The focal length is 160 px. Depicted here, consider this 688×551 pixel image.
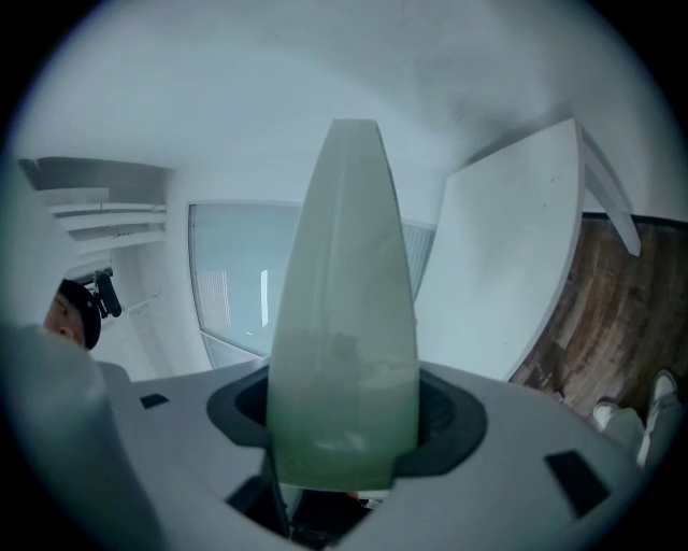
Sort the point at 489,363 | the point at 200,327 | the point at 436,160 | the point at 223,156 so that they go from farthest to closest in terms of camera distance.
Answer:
1. the point at 200,327
2. the point at 223,156
3. the point at 436,160
4. the point at 489,363

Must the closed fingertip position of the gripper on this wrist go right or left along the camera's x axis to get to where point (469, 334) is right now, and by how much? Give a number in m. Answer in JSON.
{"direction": "right", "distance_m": 0.312}

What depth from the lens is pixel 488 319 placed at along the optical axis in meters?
0.287

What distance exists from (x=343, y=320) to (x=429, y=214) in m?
0.810

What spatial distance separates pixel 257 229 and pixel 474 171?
104.5cm

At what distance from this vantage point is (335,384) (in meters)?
0.071

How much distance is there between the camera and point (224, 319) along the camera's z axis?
105.8 centimetres

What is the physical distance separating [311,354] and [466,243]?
54.9 cm

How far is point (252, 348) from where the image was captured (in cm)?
109.2

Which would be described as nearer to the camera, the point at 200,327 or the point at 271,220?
the point at 271,220

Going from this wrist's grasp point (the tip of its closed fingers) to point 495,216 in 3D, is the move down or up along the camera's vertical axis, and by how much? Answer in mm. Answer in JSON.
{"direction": "up", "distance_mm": 196}

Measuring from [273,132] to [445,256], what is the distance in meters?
0.878

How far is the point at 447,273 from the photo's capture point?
53.7 cm

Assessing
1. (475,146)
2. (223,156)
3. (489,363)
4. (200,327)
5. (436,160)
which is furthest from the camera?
(200,327)

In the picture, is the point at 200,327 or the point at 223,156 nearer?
the point at 223,156

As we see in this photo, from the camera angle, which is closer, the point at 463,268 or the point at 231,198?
the point at 463,268

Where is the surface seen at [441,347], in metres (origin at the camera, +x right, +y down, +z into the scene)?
(0.309, 0.236, 0.470)

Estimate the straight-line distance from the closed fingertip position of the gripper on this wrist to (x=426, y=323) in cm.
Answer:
65.3

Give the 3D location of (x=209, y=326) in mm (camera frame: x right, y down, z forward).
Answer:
(-1198, 438, 1115)

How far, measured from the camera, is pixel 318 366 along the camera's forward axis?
7.3cm

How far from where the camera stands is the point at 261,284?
3.050ft

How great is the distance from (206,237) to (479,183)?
4.840 feet

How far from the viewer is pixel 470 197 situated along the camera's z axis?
43.4cm

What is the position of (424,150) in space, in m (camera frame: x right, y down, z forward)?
(0.297, -0.492, 0.505)

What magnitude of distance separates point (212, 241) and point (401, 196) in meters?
1.198

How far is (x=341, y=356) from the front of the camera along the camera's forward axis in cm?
7.4

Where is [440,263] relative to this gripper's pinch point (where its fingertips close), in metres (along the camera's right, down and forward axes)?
(0.389, -0.106, 0.512)
